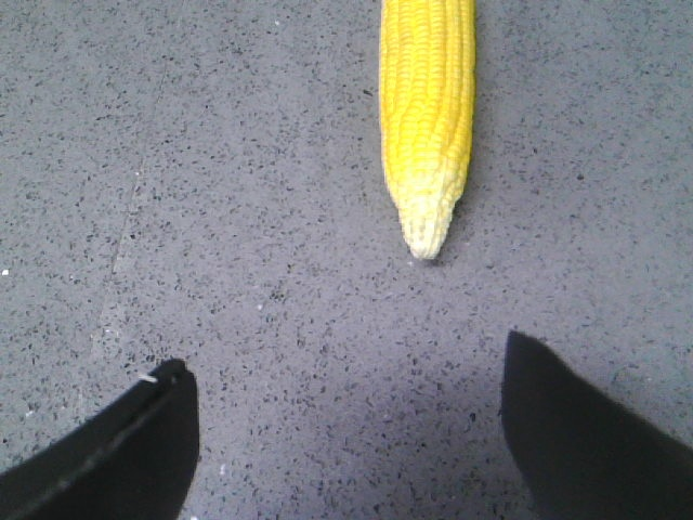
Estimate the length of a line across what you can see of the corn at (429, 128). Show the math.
Real size ≈ 4.3 cm
Endpoints: (382, 128), (471, 129)
Size in the image = √((471 − 382)² + (129 − 128)²) = 89 px
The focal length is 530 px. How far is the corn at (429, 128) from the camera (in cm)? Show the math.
Depth = focal length × real size / size in the image = 530 × 4.3 / 89 = 25.6 cm
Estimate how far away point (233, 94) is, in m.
0.319
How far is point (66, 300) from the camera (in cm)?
26.2
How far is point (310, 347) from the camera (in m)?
0.247
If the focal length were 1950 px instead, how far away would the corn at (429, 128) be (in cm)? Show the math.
Depth = focal length × real size / size in the image = 1950 × 4.3 / 89 = 94.2 cm
